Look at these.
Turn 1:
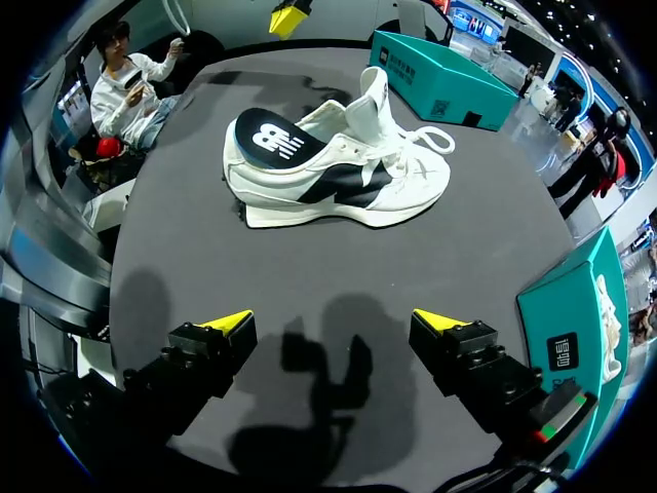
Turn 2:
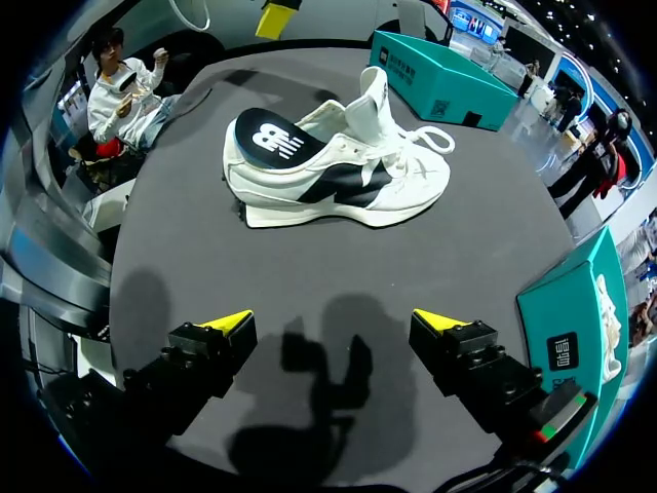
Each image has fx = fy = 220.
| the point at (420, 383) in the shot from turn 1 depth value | 18.6cm |
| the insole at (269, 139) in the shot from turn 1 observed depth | 18.5cm |
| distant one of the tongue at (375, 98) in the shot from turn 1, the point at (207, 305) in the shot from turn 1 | The point at (207, 305) in the shot from turn 1 |
